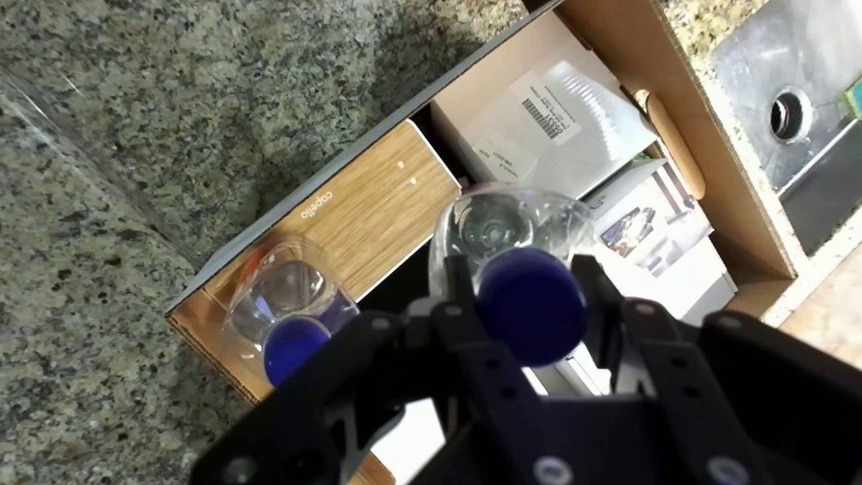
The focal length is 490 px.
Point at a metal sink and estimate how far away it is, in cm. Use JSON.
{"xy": [747, 73], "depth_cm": 92.9}
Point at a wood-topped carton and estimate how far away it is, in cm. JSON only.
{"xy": [380, 205], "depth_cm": 40.0}
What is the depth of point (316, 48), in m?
0.53
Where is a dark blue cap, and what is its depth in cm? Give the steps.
Location: (532, 310)
Endpoints: (489, 262), (575, 348)
Apparent span = √((575 - 489)² + (348 - 262)²) = 122 px
True span ≈ 3.5 cm
Depth = focal length · true span / apparent span = 490 · 3.5 / 122 = 14.1 cm
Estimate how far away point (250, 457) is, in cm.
8.0
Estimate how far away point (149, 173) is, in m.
0.49
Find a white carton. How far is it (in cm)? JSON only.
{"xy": [633, 228], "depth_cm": 40.9}
